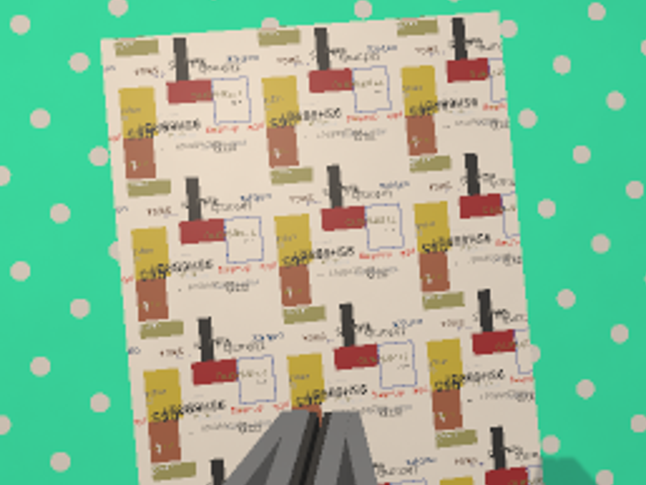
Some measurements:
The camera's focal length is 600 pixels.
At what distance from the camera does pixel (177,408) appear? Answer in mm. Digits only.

331

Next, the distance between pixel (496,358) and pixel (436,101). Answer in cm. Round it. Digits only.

14

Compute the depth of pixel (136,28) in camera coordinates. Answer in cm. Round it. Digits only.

33

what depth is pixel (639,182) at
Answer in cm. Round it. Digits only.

30

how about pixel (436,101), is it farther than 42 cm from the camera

no

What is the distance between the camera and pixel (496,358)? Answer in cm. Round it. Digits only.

31

